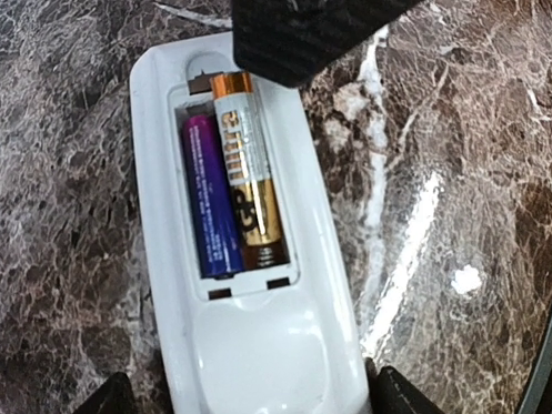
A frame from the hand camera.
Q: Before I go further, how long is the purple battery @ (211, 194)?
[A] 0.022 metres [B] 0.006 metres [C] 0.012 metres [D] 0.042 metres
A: [D]
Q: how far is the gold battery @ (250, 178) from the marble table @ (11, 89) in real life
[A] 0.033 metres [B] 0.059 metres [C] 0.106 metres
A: [C]
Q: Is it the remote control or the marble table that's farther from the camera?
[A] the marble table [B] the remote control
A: [A]
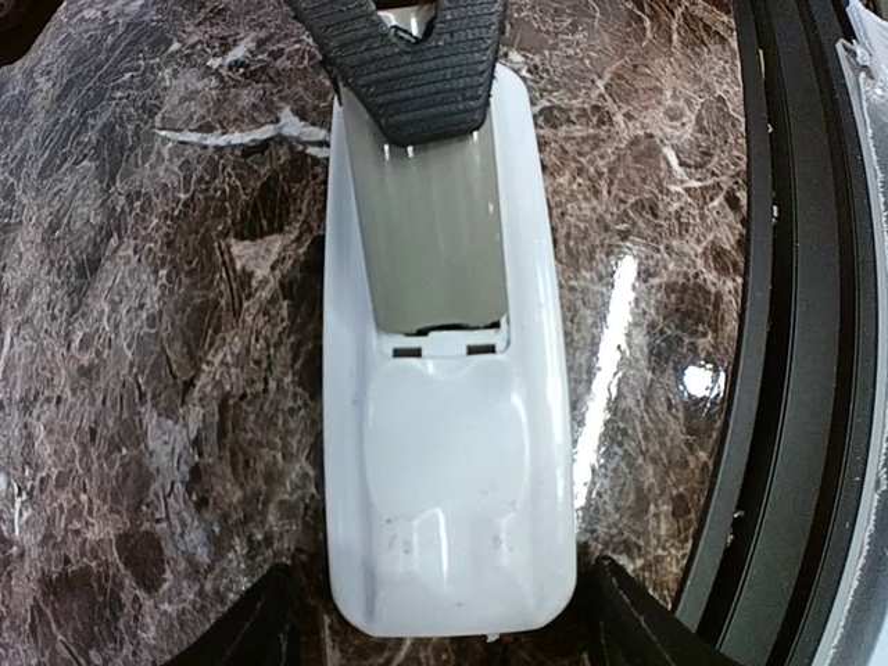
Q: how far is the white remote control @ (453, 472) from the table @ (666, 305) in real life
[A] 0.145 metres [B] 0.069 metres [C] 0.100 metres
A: [B]
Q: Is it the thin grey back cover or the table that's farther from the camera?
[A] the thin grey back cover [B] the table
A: [B]
